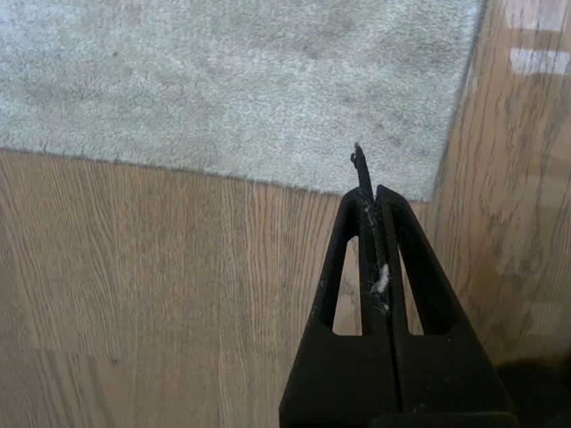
From the camera's point of view, which is nearer: the spot at pixel [516, 303] or the spot at pixel [382, 152]?
Answer:
the spot at pixel [382, 152]
What's the range from the camera to the spot at pixel [12, 233]? No need to be exact. Don't use digits.
Answer:
fifty-seven centimetres
Work out how far the spot at pixel [58, 208] is from the spot at pixel [12, 233]. No need to be exact. Don't use digits.
Answer:
eight centimetres
At what distance from the camera does the spot at pixel [226, 237] appear? No need to be exact. Don't use digits.
Answer:
fifty-two centimetres
Let me check the distance from the spot at pixel [516, 303] to the spot at pixel [382, 152]. No need to be exact. Don't use digits.
Answer:
twenty-six centimetres
What's the depth of the spot at pixel [96, 241] in this frame? No need to be exact. Don't use digits.
Answer:
fifty-five centimetres
What depth would a depth sensor at the camera report for the spot at pixel [506, 359]? No need to be exact. Don't use digits.
Answer:
fifty-four centimetres
Estimate how far the spot at pixel [506, 359] lies from the spot at pixel [96, 241] in the physical scene. No need to be exact. Don't use digits.
Answer:
fifty-four centimetres
